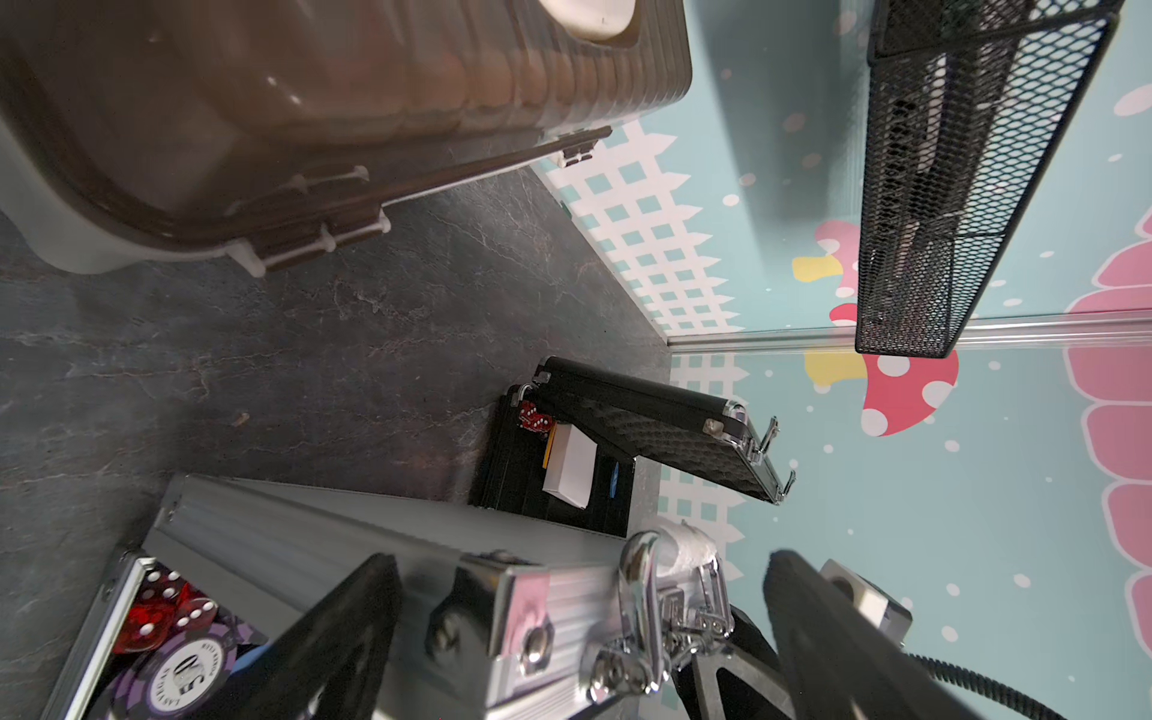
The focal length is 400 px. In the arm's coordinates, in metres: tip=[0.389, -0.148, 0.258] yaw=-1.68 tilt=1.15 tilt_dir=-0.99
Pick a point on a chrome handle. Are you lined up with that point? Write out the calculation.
Chrome handle: at (643, 599)
Where the gripper would land, going straight down: (556, 570)
Gap right in the image ~ 0.032 m
Gap up in the image ~ -0.015 m
Image right, in the arm's axes = (cos(yaw), sin(yaw)) = (cos(-1.68), sin(-1.68)) = (-0.109, -0.994)
Image up, in the arm's axes = (-sin(yaw), cos(yaw)) = (0.994, -0.109)
Move = gap right * image right + gap up * image up = 0.032 * (-0.109, -0.994) + (-0.015) * (0.994, -0.109) = (-0.018, -0.030) m
Goal = tip + move = (0.389, -0.148) + (-0.018, -0.030) = (0.371, -0.178) m
Length of the move = sqrt((-0.018)**2 + (-0.030)**2) = 0.035 m
Lined up (within 0.02 m)? 0.035 >= 0.02, so no
